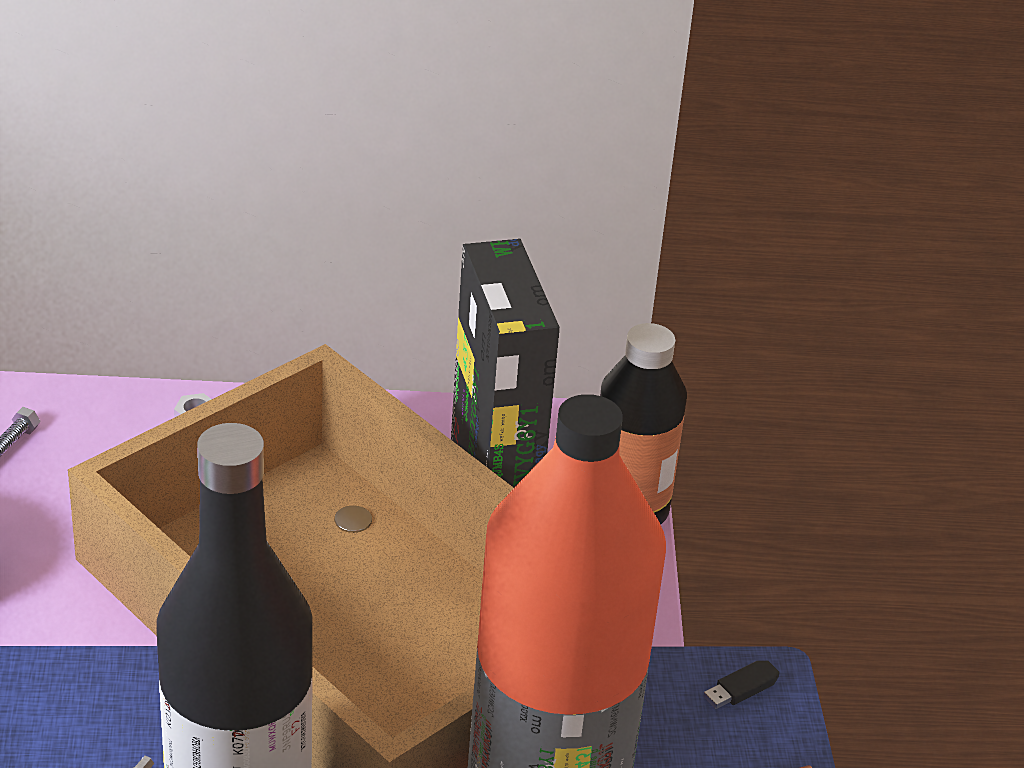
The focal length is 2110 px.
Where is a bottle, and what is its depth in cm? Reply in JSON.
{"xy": [234, 628], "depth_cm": 99.7}
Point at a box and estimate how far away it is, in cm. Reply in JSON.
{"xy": [503, 360], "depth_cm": 126.9}
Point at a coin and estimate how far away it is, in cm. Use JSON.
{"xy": [353, 519], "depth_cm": 136.2}
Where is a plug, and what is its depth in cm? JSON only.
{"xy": [742, 684], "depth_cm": 126.7}
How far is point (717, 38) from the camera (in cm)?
341.5
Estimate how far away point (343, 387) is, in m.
1.371
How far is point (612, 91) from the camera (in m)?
1.540
